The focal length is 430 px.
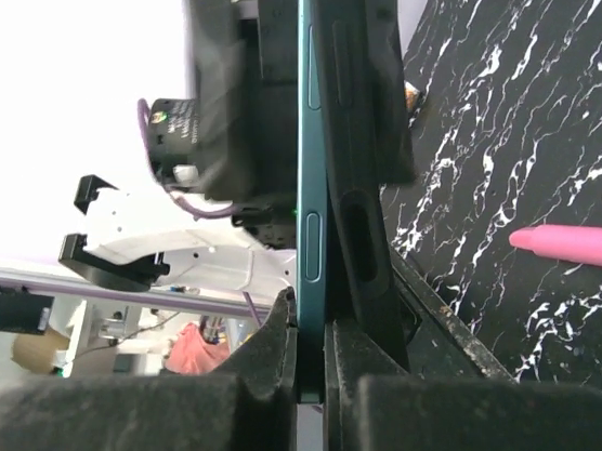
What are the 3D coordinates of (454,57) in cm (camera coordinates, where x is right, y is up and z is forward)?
(22.6, 24.7, 62.3)

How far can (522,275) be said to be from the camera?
433 millimetres

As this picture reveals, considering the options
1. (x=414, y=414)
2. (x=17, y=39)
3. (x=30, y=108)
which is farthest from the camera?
(x=30, y=108)

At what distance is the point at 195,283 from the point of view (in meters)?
0.52

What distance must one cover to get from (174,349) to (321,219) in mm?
1531

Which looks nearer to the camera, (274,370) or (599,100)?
(274,370)

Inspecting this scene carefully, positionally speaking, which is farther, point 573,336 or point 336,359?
point 573,336

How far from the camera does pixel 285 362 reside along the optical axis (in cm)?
8.3

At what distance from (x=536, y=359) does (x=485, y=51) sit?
15.69 inches

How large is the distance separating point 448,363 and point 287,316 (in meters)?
0.46

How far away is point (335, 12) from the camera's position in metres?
0.10

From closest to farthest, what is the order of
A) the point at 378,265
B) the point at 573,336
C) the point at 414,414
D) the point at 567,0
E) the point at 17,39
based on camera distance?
the point at 414,414
the point at 378,265
the point at 573,336
the point at 567,0
the point at 17,39

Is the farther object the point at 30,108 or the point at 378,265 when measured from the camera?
the point at 30,108

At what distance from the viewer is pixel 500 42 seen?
1.769 ft

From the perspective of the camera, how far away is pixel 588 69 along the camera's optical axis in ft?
1.36

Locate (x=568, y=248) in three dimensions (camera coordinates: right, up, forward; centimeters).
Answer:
(23.9, -2.0, 36.5)

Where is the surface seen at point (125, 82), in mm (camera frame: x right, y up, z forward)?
(-285, 231, 706)

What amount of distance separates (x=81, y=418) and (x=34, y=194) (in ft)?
2.77

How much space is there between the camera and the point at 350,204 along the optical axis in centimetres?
10.5

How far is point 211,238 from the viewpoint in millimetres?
389

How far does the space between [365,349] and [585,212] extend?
392mm

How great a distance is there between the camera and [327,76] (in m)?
0.10

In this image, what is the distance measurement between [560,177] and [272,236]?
30.3 centimetres
